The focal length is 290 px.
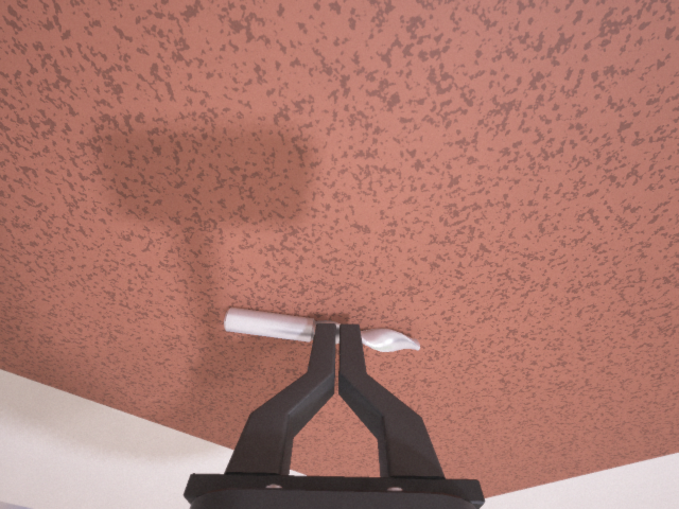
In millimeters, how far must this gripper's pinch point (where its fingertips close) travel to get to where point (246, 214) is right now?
73

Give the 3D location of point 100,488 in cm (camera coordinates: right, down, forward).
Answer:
(-29.1, 28.5, 35.7)

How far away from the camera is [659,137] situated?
3.88 inches

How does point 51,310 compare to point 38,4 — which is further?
point 51,310

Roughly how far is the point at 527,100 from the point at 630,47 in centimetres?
2.8

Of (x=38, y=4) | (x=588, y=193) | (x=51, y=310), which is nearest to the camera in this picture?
(x=38, y=4)

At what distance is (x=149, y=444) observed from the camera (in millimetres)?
274

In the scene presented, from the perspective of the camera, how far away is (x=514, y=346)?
165 mm

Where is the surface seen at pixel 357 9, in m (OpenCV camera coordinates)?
(0.005, -0.069, 0.082)

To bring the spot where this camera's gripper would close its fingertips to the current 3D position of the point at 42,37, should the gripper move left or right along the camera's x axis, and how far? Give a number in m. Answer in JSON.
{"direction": "left", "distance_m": 0.089}

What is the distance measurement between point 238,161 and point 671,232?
175 mm

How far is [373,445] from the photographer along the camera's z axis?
249mm

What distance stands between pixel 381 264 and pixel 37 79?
139 millimetres

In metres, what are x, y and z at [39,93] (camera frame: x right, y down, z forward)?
(-0.101, -0.054, 0.098)

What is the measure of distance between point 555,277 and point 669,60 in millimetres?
83

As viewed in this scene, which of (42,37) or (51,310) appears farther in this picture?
(51,310)

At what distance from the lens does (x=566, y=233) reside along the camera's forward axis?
122 mm

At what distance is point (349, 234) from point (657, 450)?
0.32m

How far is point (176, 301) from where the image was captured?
155mm

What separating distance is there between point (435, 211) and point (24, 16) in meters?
0.14

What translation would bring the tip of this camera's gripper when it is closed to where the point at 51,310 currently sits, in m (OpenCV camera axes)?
(-0.159, -0.010, 0.017)

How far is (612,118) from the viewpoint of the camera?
96 mm

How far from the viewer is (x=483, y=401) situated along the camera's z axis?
0.20 m

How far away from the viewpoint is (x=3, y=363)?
196mm

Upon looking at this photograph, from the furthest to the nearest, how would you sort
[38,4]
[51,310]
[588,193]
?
[51,310] > [588,193] > [38,4]
